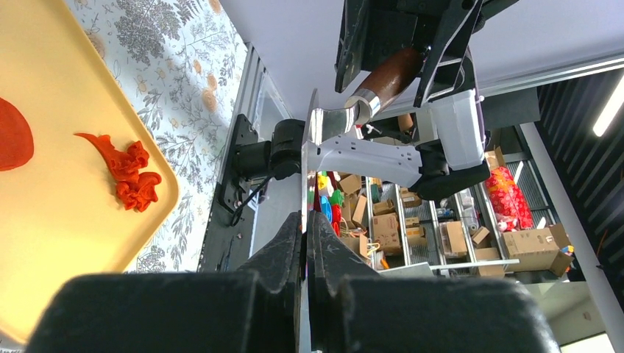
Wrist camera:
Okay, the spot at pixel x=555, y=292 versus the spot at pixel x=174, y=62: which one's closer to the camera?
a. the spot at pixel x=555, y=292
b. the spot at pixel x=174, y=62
b.
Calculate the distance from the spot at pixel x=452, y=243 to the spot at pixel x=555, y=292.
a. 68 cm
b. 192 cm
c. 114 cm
c.
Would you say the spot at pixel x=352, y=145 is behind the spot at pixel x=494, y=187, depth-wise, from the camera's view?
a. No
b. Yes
a.
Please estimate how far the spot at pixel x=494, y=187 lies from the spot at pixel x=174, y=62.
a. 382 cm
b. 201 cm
a.
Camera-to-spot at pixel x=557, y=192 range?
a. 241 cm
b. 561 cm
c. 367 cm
c.
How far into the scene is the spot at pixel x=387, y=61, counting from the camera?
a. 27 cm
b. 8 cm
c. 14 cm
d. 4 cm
a.
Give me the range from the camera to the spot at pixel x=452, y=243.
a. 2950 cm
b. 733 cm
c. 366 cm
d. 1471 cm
c.
